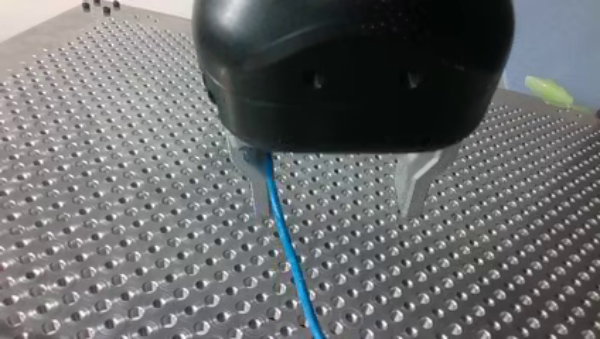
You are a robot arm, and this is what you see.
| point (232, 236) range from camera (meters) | 0.325 |
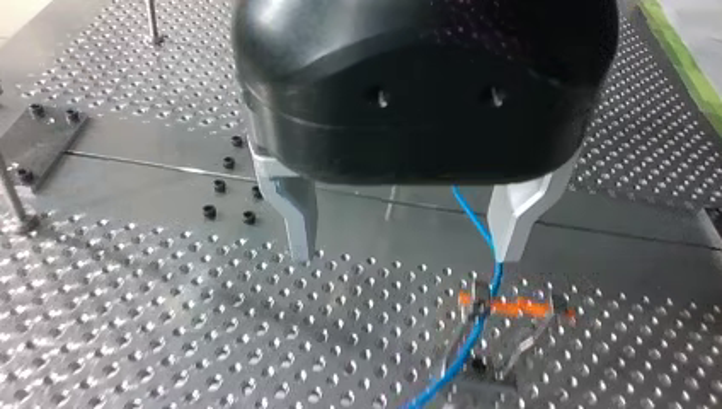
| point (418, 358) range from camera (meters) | 0.342 |
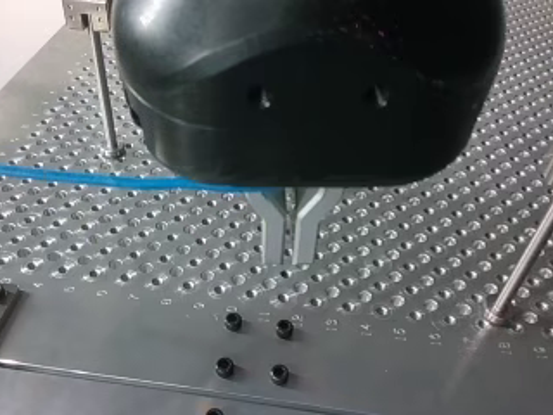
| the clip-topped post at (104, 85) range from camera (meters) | 0.384 |
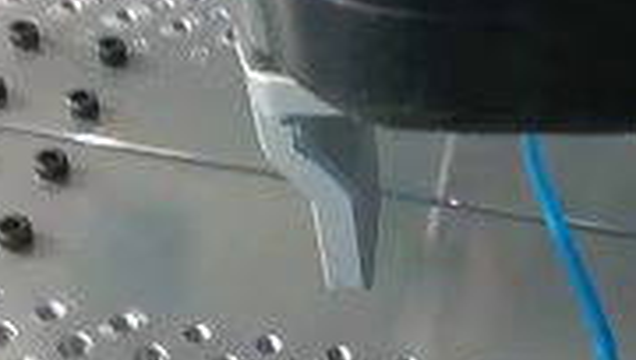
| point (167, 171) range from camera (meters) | 0.355 |
